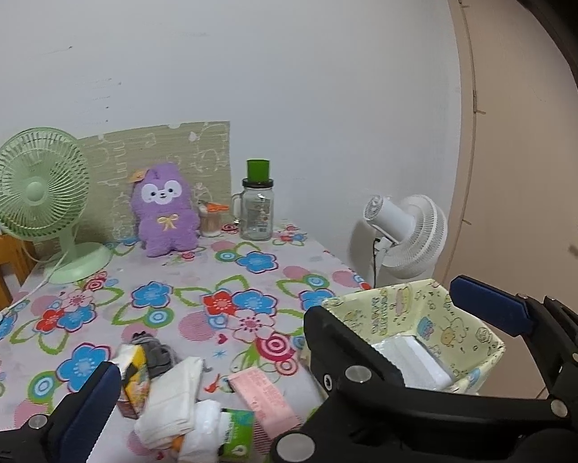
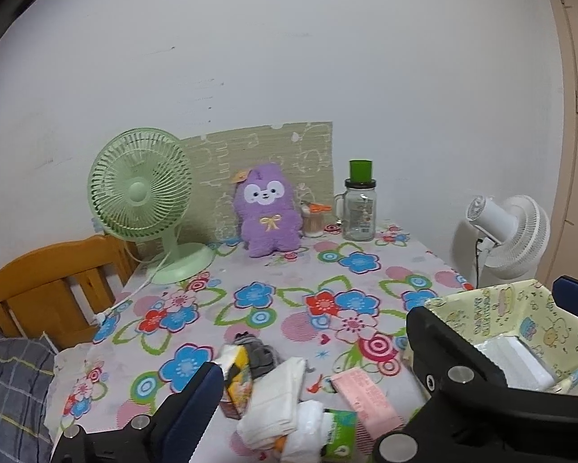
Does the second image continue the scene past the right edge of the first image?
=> No.
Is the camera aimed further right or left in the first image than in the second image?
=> Right.
